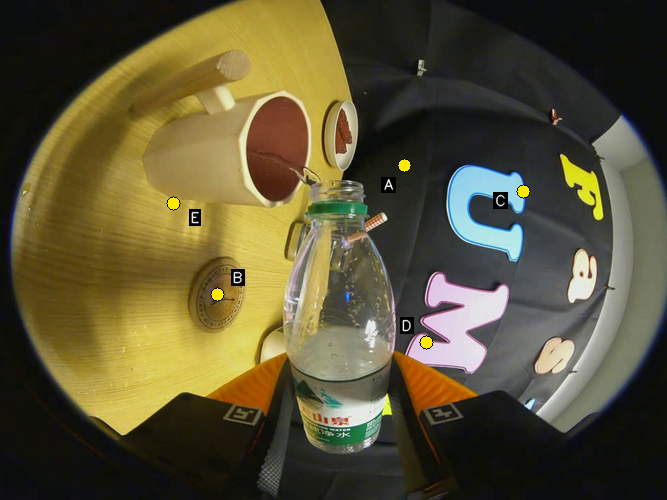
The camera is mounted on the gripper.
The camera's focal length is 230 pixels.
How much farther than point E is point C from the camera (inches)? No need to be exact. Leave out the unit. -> 15
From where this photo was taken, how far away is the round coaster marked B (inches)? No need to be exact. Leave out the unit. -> 9
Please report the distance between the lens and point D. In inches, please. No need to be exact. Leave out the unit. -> 23
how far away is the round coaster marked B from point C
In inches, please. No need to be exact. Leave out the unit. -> 35
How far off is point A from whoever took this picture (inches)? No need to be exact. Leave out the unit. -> 25
